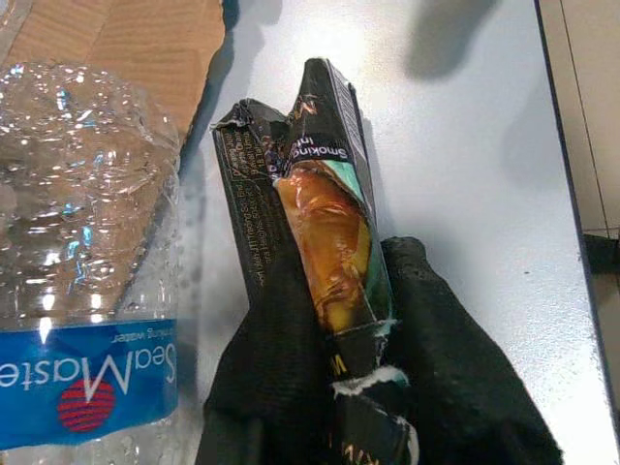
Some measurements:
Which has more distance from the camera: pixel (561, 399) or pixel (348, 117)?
Pixel (348, 117) sits farther back.
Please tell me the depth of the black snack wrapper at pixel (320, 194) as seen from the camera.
2.9 in.
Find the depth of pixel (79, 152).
3.9 in from the camera.
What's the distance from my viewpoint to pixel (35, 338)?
It's roughly 3.1 in from the lens.
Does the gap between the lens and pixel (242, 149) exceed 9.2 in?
Nope
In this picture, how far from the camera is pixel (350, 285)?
Roughly 2.5 in from the viewpoint.
